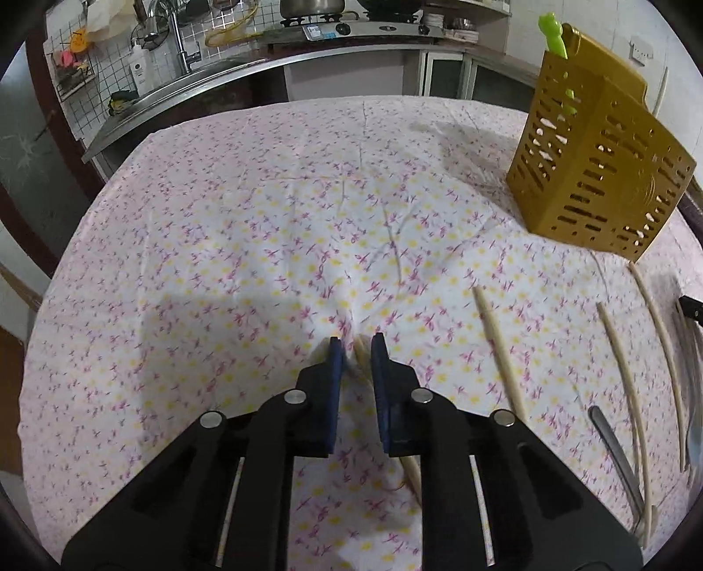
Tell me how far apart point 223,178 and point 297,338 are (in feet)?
0.525

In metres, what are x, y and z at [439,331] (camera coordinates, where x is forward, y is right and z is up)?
(0.129, 0.044, -0.025)

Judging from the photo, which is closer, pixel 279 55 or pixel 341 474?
pixel 341 474

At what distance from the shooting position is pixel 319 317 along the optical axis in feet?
0.437

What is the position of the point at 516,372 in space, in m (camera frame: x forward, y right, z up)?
(0.116, 0.085, -0.047)

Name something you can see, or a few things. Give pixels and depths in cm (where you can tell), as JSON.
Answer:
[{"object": "pale wooden chopstick", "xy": [411, 472], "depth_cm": 9.2}, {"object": "yellow slotted utensil holder", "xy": [597, 175]}, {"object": "green utensil", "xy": [554, 32]}]

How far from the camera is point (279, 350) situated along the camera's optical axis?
0.124 meters

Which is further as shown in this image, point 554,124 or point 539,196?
point 539,196

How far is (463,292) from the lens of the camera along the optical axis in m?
0.140

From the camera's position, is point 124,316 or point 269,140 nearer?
point 124,316

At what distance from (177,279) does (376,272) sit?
0.406 feet

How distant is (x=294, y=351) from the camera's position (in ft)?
0.407

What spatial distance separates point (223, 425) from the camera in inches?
2.37

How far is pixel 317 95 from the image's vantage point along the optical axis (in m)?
0.763

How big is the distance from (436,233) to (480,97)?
1381 millimetres

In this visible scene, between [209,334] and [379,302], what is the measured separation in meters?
0.091

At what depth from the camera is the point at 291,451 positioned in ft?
0.198

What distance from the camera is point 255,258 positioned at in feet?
0.506
